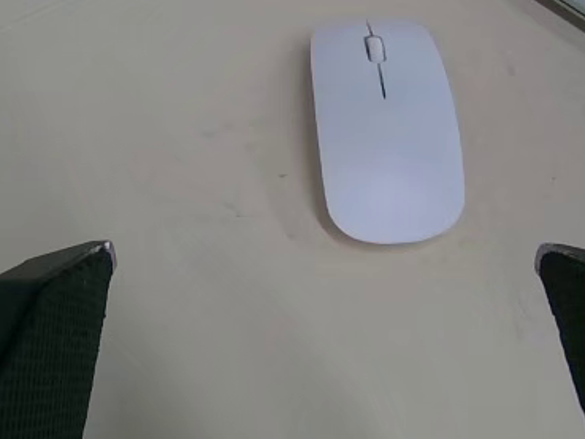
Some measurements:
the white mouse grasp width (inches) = 2.2
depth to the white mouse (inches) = 9.9
